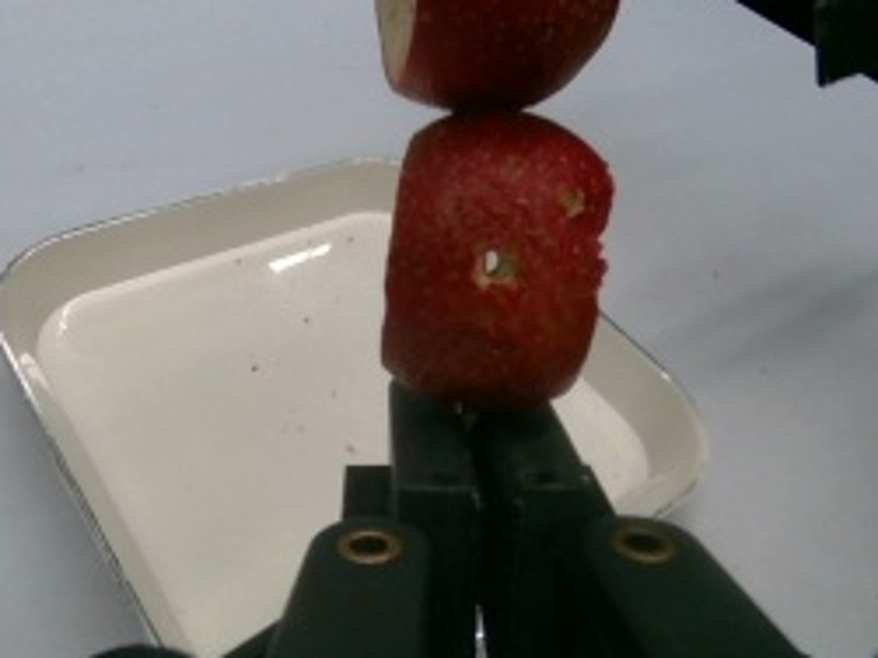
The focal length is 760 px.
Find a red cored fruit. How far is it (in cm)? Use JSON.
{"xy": [505, 180], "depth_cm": 7.4}
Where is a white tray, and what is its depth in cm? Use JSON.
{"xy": [183, 316], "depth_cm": 21.7}
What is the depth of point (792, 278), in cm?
28.6
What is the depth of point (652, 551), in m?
0.069
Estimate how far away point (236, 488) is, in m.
0.183
